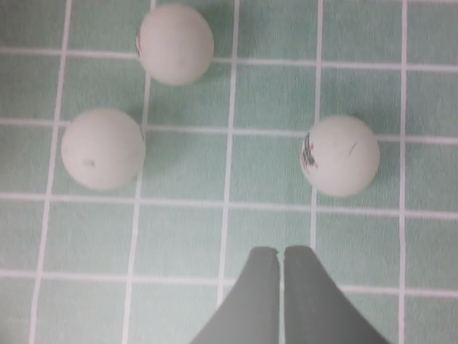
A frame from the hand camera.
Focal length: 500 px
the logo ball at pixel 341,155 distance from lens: 24.3 cm
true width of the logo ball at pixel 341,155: 4.0 cm
